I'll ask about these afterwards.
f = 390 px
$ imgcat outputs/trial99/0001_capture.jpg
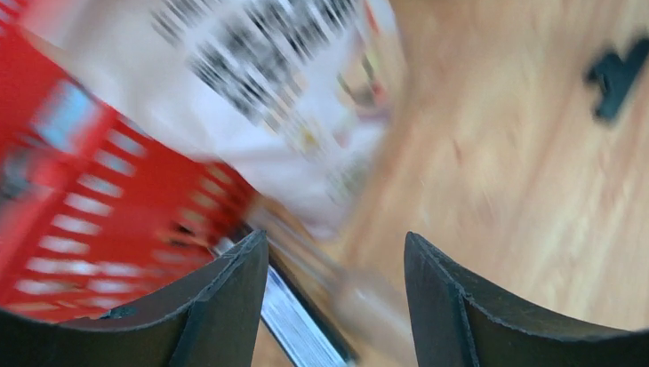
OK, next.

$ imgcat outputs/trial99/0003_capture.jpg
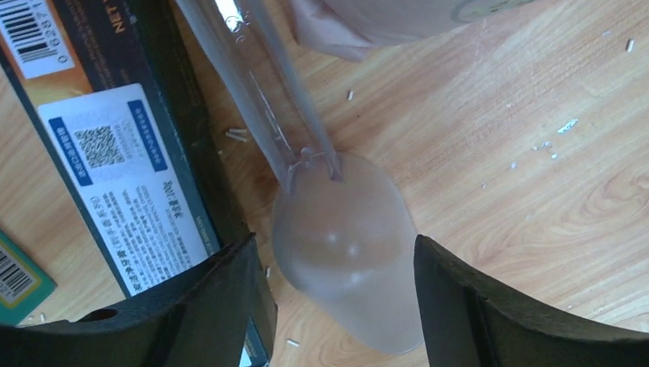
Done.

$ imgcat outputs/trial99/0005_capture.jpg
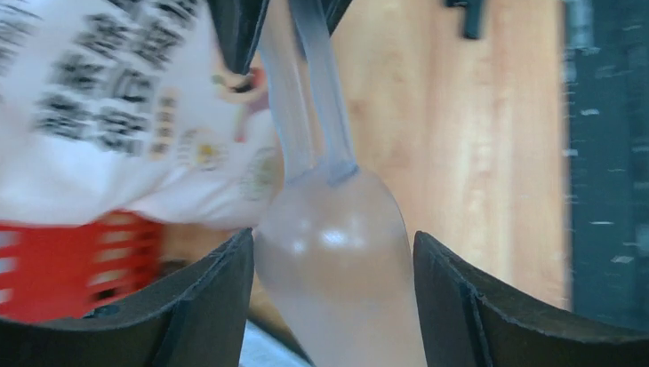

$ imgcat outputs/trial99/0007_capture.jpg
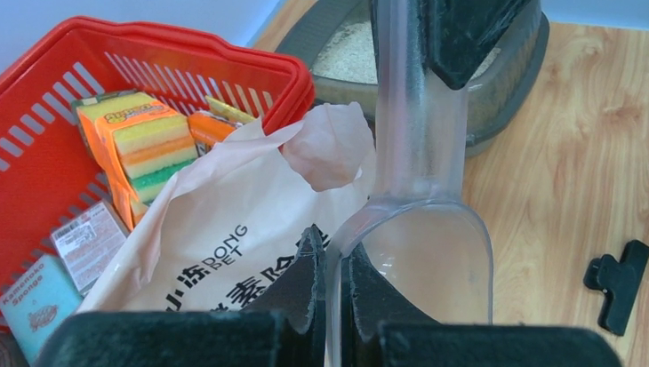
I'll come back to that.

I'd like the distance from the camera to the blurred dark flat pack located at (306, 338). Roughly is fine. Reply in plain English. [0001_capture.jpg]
35cm from the camera.
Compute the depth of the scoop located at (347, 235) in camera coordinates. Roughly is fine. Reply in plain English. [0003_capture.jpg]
Its depth is about 16cm.
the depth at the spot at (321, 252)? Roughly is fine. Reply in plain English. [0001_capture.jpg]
About 41cm from the camera.
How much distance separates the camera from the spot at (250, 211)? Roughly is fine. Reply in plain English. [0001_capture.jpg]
Roughly 46cm from the viewpoint.
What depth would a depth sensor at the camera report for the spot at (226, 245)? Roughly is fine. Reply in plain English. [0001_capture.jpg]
Its depth is about 41cm.
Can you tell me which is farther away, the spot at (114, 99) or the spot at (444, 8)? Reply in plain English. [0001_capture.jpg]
The spot at (444, 8).
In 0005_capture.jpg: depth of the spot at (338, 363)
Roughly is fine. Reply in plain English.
Estimated at 15cm.
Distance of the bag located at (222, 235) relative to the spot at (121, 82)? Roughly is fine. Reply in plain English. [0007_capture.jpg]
I get 34cm.
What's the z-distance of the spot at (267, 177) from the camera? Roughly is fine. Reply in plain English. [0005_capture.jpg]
About 35cm.
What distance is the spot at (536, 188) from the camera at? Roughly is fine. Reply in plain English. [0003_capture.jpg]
It's about 17cm away.
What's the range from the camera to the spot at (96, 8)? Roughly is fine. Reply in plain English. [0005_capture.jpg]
I'd say 21cm.
